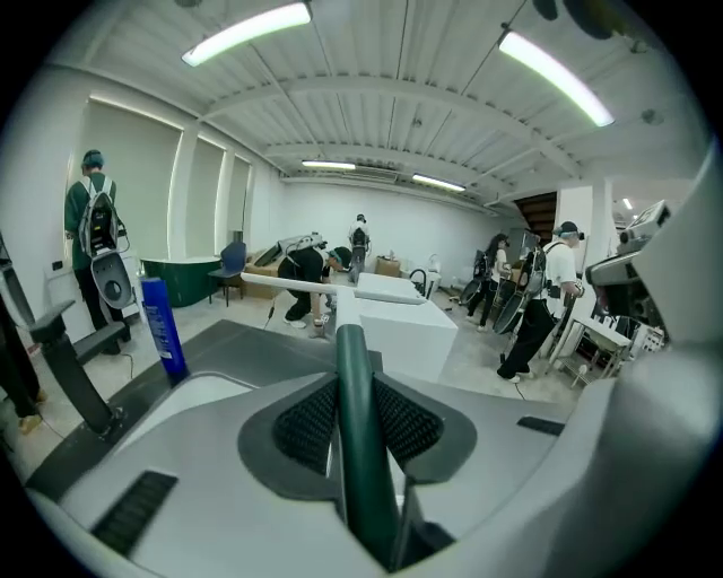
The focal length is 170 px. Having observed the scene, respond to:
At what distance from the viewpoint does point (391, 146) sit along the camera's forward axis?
2696 mm

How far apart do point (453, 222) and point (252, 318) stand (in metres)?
5.264

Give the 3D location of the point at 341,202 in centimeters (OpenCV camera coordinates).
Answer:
(-53.4, -243.8, 450.3)

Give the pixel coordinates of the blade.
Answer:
(296, 288)

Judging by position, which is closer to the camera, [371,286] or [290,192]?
[371,286]

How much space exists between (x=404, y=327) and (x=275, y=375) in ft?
3.160

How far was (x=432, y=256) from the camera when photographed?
471.4 cm

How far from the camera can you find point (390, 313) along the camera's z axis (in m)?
1.230

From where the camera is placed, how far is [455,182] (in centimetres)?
336.0

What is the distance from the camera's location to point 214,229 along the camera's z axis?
8.618 ft

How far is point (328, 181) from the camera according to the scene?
4129mm

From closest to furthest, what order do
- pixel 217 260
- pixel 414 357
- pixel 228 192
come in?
pixel 414 357 → pixel 217 260 → pixel 228 192

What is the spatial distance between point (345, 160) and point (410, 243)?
2.782 meters

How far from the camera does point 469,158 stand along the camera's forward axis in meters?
2.451

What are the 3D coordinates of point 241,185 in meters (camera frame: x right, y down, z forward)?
(-2.652, -2.296, 2.995)

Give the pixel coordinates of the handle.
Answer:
[358,440]

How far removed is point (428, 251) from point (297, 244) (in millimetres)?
4074

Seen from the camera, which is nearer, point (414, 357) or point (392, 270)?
point (414, 357)

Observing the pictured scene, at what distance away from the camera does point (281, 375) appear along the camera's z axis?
0.317 m
